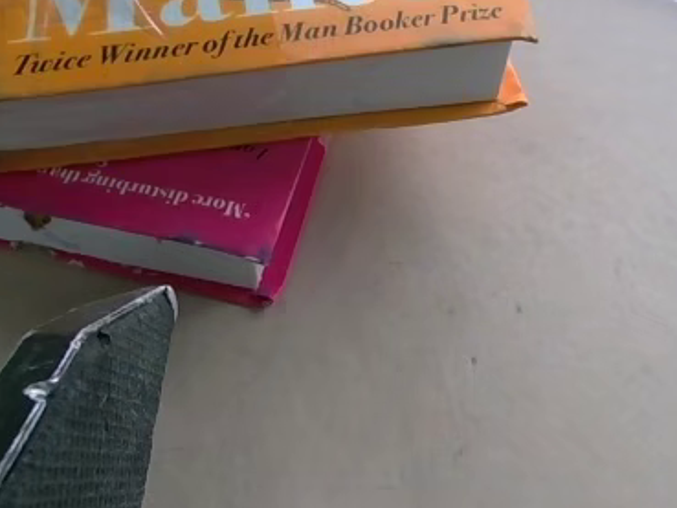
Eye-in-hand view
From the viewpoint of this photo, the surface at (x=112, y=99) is 154 millimetres away.
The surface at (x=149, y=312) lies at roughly 96 millimetres from the camera.
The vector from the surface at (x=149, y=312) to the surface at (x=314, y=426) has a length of 76 millimetres.
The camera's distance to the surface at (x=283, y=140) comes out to 174 millimetres.
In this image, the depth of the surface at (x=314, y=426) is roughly 163 millimetres.
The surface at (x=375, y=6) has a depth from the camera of 161 millimetres.
